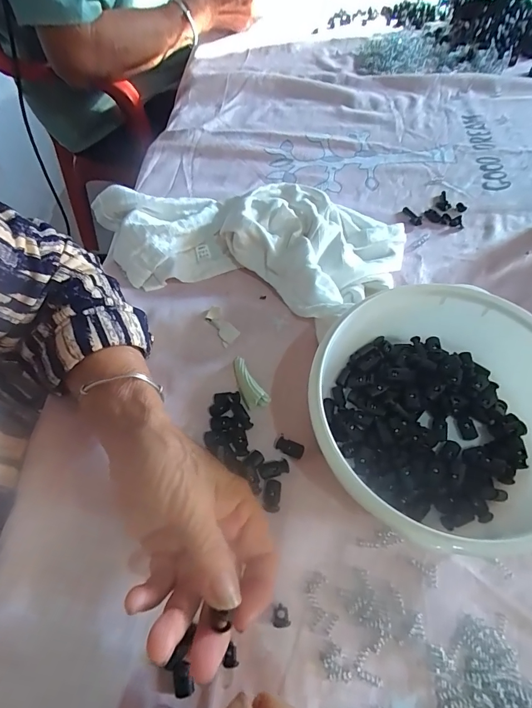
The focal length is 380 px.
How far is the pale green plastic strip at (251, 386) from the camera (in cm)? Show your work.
Endpoints: (233, 360), (265, 406)
Actual span: about 4.5 cm
Apparent span = sqrt((265 - 233)^2 + (406 - 360)^2) = 56 px
Depth = focal length * actual span / apparent span = 380 * 4.5 / 56 = 30.5 cm
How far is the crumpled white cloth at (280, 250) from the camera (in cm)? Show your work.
Endpoints: (94, 199), (393, 286)
Actual span: about 30.5 cm
Apparent span = sqrt((393 - 94)^2 + (286 - 199)^2) = 311 px
Depth = focal length * actual span / apparent span = 380 * 30.5 / 311 = 37.3 cm
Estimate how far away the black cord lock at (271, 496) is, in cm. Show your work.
Endpoints: (273, 479), (270, 512)
Actual span: about 2.4 cm
Apparent span = sqrt((273 - 270)^2 + (512 - 479)^2) = 33 px
Depth = focal length * actual span / apparent span = 380 * 2.4 / 33 = 27.6 cm
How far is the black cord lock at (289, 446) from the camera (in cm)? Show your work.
Endpoints: (276, 441), (303, 455)
Actual span: about 2.3 cm
Apparent span = sqrt((303 - 276)^2 + (455 - 441)^2) = 30 px
Depth = focal length * actual span / apparent span = 380 * 2.3 / 30 = 29.1 cm
